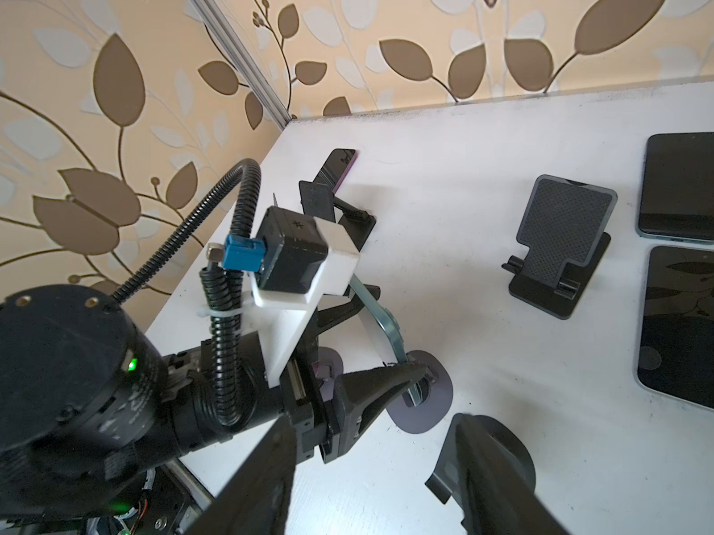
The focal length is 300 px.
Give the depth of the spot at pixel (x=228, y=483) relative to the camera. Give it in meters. 0.069 m
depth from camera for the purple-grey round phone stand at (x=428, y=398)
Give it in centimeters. 34.6 cm
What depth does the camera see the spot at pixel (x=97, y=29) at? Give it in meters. 0.560 m
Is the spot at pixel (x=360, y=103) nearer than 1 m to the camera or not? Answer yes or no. yes
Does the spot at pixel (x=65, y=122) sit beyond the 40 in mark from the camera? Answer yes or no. no
